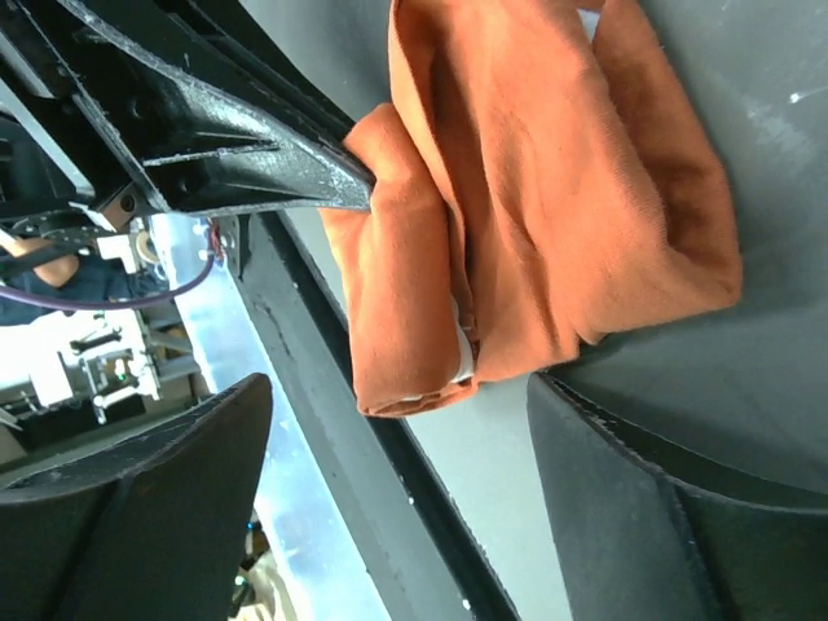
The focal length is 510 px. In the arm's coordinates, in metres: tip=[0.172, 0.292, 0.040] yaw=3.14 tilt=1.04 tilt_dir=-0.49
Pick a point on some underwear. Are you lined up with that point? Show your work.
Underwear: pixel (556, 194)
Where the gripper would land if it went straight down: (401, 383)
Offset right in the picture: about 0.032 m
Offset up in the picture: about 0.059 m
Picture right, in the arm's axes = (cos(yaw), sin(yaw)) = (cos(3.14), sin(3.14)) = (-1.000, 0.002)
Picture up, in the arm's axes = (-sin(yaw), cos(yaw)) = (-0.002, -1.000)
Move = offset right * picture right + offset up * picture up = 0.032 * (-1.000, 0.002) + 0.059 * (-0.002, -1.000) = (-0.032, -0.059) m
New position = tip + move = (0.172, 0.292) + (-0.032, -0.059) = (0.140, 0.233) m
Distance to move = sqrt((-0.032)^2 + (-0.059)^2) = 0.067 m
Lined up (within 0.02 m)? 0.067 >= 0.02, so no
